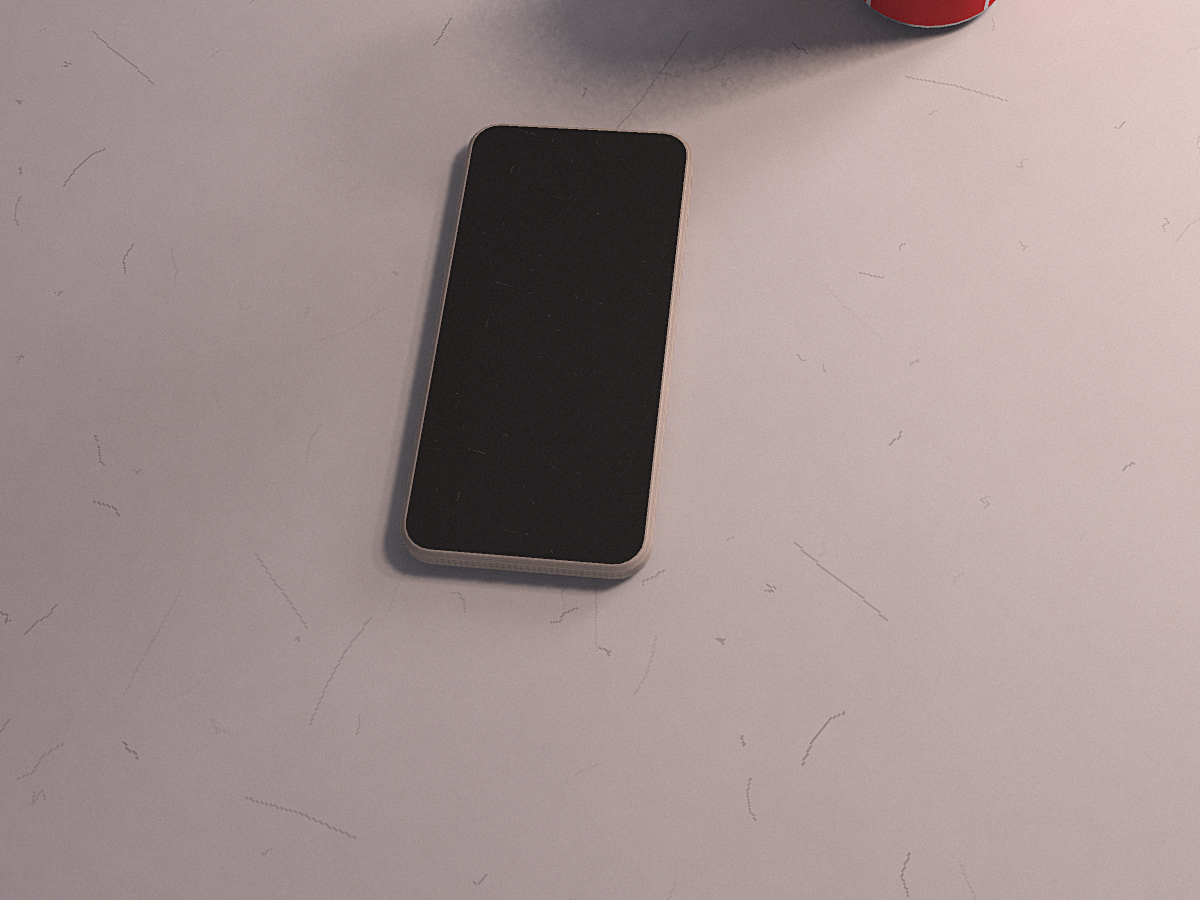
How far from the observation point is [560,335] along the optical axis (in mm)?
470

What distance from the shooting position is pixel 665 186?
49.0 cm

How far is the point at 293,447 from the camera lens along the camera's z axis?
47.1 centimetres

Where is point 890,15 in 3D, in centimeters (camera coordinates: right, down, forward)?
(9.4, -14.0, 51.3)

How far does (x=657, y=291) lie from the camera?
474 mm

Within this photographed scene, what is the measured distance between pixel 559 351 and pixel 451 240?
5.3 centimetres

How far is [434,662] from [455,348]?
0.09 m

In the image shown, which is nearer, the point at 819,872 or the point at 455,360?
the point at 819,872

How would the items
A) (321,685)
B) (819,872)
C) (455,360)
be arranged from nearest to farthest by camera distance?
(819,872) < (321,685) < (455,360)

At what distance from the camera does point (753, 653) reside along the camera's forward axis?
0.43 meters

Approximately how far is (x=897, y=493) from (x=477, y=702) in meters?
0.13

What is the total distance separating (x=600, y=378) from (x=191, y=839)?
0.17m

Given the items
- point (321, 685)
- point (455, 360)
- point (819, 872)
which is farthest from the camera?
point (455, 360)

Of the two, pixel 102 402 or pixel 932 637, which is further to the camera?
pixel 102 402

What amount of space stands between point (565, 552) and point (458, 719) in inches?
2.12

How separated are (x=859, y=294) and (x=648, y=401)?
2.92 inches

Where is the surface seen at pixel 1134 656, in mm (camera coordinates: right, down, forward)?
(143, 55, 426)

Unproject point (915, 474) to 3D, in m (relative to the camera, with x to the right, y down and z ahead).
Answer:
(0.090, 0.007, 0.452)

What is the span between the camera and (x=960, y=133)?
0.50 meters

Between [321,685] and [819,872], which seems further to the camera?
[321,685]

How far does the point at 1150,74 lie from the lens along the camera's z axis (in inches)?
19.84

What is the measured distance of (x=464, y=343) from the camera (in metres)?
0.47

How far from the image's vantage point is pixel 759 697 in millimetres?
429
